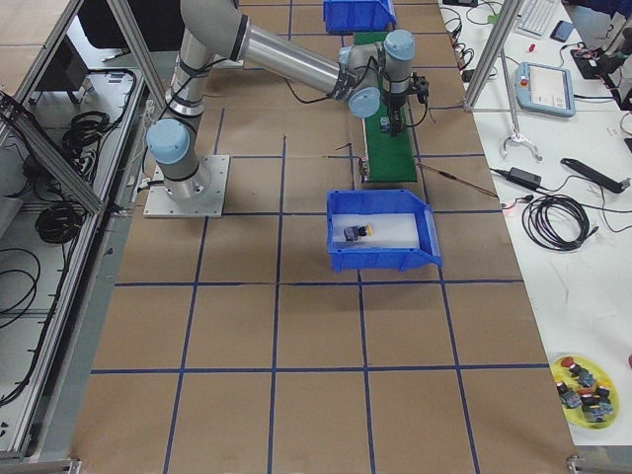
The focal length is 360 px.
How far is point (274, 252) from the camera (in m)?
1.11
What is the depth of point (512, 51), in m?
1.70
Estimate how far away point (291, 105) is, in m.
1.43
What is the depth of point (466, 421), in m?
0.88
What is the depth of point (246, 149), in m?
1.32
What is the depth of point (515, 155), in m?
1.39
